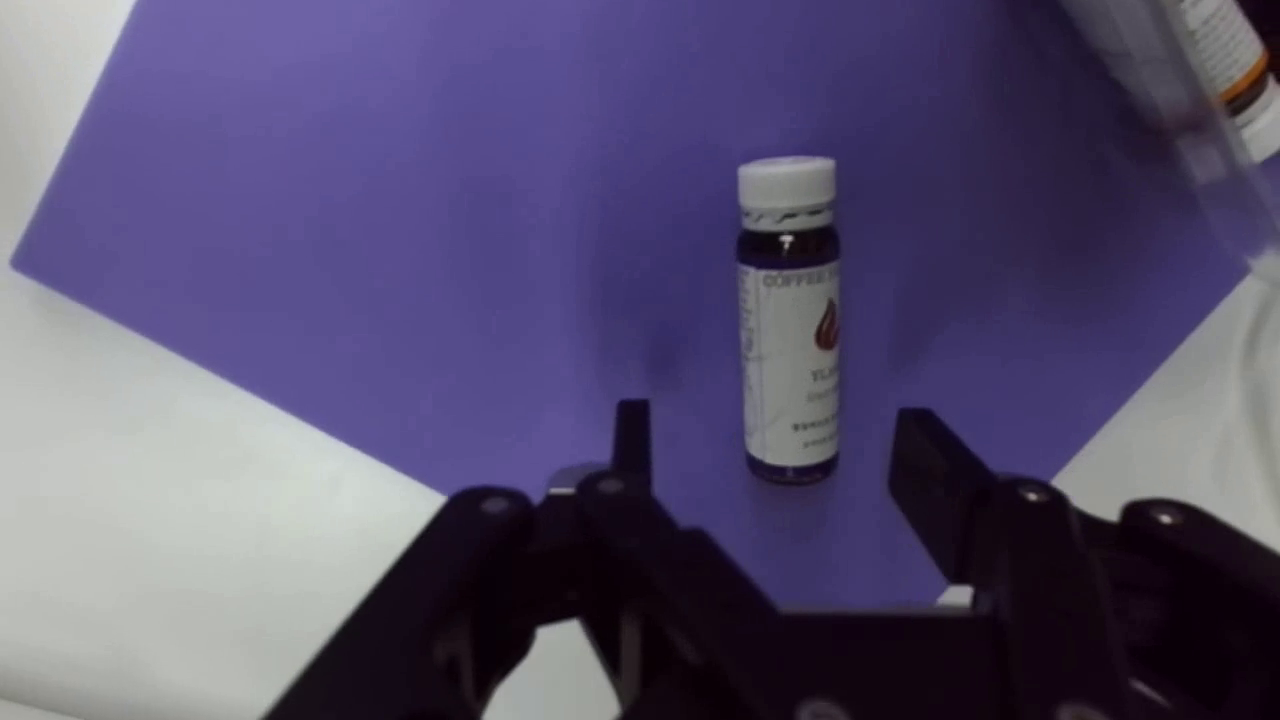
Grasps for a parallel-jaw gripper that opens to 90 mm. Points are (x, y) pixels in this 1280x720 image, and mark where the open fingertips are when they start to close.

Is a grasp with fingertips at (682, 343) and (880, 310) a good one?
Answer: Yes

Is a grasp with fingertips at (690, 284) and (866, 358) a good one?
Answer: Yes

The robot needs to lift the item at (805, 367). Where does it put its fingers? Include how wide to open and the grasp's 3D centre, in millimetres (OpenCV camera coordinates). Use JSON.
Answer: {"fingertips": [[693, 336], [869, 314]], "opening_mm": 46, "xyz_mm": [36, -10, 188]}

